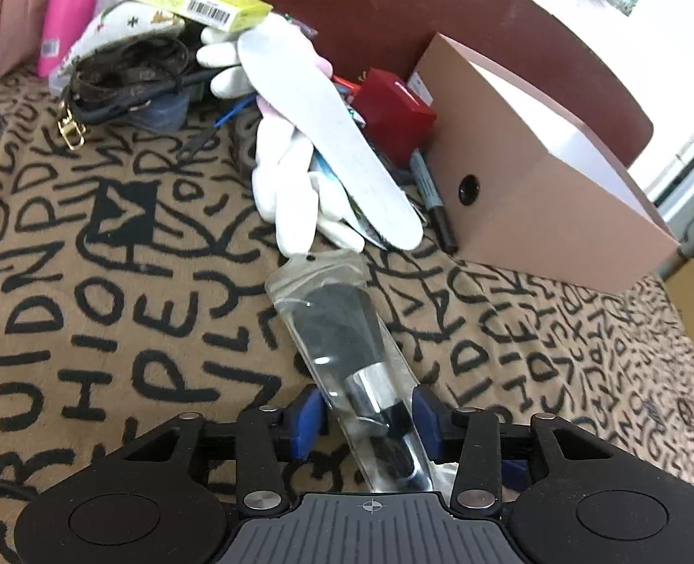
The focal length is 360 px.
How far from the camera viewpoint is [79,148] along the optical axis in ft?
0.656

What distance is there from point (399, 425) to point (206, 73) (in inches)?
10.41

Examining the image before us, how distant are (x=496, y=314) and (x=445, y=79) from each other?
24.6 centimetres

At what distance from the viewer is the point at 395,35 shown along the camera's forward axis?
1.202 ft

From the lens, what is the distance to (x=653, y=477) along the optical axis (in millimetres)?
48

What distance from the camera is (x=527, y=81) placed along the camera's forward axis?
417mm

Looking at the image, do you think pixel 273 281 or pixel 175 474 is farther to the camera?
pixel 273 281

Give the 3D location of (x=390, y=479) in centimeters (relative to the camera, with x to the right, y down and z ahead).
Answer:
(1.6, 7.6, 12.6)

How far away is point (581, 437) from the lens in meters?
0.074

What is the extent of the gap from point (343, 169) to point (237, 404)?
167mm

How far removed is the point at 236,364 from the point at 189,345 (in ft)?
0.079

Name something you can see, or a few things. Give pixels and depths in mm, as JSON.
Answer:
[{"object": "cardboard box", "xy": [549, 195], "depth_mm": 233}, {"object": "marker", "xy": [432, 195], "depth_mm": 310}, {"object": "grey insole", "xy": [334, 141], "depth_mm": 250}, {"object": "bagged brush", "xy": [349, 346], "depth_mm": 152}, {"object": "lettered cloth", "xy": [111, 317], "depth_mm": 148}]

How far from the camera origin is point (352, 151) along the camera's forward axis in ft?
0.840

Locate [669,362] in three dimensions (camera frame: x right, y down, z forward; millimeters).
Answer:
(485, 112, 375)

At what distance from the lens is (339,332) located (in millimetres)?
155

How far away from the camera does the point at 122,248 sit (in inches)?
6.83

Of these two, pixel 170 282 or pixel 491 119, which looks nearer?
pixel 170 282

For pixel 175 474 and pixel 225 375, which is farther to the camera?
pixel 225 375
